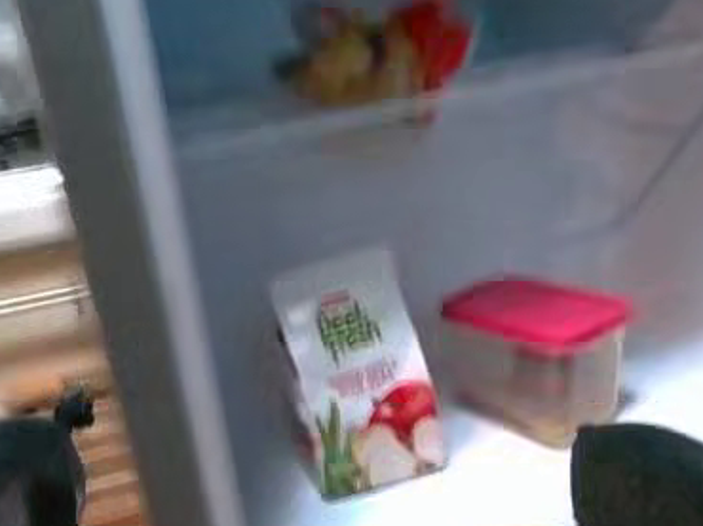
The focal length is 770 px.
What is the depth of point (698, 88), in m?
0.456
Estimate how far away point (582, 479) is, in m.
0.100
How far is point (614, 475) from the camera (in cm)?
9.1
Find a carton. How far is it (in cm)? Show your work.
Position in the image: (358, 375)
Edges: (323, 260), (390, 486)
Span in the image = sqrt((390 - 323)**2 + (486 - 260)**2) = 236 px
True span ~ 12.6 cm
Distance = focal length * true span / span in the image = 770 * 12.6 / 236 = 41.1 cm
